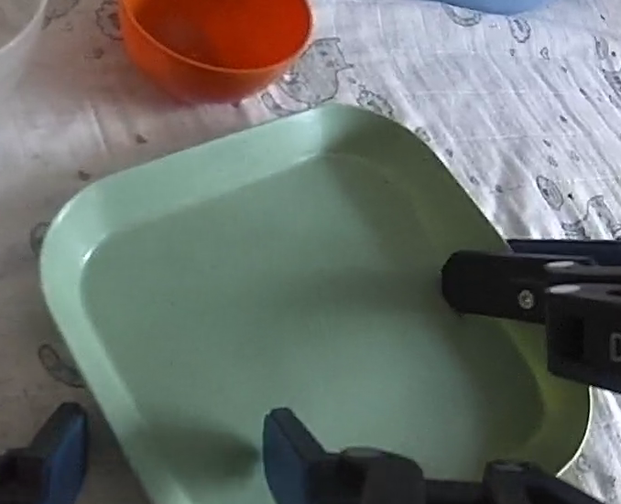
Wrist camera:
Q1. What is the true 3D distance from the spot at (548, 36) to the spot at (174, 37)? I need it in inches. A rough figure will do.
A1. Approximately 8 in.

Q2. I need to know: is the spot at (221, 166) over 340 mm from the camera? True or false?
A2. False.

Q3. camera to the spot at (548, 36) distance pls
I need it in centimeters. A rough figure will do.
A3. About 32 cm from the camera.

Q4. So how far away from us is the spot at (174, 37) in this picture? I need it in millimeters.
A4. The depth is 232 mm.

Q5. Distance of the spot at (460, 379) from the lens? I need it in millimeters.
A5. The depth is 193 mm.

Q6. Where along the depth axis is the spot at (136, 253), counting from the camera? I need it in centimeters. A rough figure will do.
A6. Somewhere near 18 cm.

